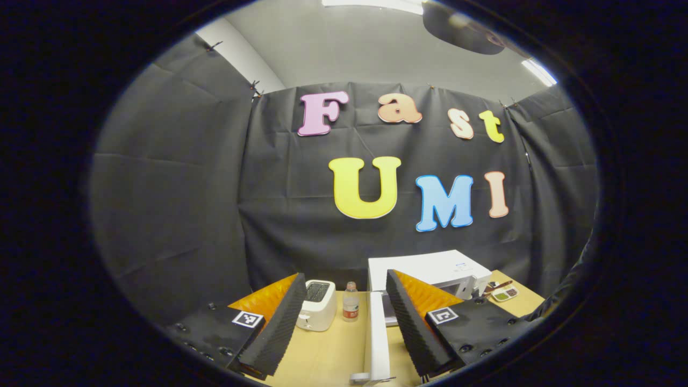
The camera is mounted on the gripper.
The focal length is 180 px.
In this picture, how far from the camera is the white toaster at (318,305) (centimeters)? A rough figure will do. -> About 46 cm
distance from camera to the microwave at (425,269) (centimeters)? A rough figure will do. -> About 53 cm
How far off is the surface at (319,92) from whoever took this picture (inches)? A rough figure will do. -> About 36 in
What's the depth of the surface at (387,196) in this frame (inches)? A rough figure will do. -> About 31 in
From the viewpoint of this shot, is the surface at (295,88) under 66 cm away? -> No
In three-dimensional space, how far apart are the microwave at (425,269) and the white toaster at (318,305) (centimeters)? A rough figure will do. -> About 40 cm
